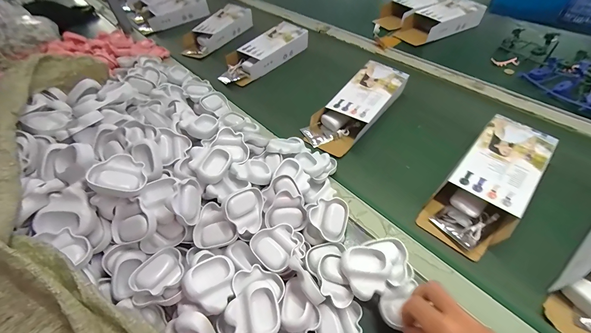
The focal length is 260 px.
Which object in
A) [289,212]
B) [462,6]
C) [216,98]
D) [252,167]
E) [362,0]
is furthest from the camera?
[362,0]

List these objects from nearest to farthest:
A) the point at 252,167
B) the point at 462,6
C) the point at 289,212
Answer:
the point at 289,212 → the point at 252,167 → the point at 462,6

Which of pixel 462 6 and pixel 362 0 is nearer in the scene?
pixel 462 6

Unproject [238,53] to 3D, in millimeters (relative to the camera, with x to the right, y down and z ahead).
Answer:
(-150, -296, 686)

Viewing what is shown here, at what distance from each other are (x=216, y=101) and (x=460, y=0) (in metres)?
0.74

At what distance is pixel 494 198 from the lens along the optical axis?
1.222ft

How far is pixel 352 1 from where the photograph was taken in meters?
2.02

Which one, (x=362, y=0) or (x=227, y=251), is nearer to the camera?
(x=227, y=251)

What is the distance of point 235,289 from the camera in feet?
1.08

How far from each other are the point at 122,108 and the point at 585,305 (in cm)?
72.5

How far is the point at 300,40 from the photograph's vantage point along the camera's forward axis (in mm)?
710

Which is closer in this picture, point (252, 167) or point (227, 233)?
point (227, 233)

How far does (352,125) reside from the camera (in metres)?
0.54

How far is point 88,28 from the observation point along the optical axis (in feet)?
3.52

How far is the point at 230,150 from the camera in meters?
0.43

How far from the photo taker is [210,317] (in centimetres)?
32.2

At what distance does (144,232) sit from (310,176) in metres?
0.25

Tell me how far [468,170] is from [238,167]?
358 millimetres

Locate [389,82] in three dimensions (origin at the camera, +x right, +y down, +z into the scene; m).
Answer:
(0.198, -0.176, 0.549)

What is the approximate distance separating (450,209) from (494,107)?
0.29 meters

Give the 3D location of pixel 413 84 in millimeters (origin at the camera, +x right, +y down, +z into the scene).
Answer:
(268, -187, 594)

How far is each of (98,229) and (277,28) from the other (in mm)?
636

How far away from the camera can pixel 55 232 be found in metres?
0.31
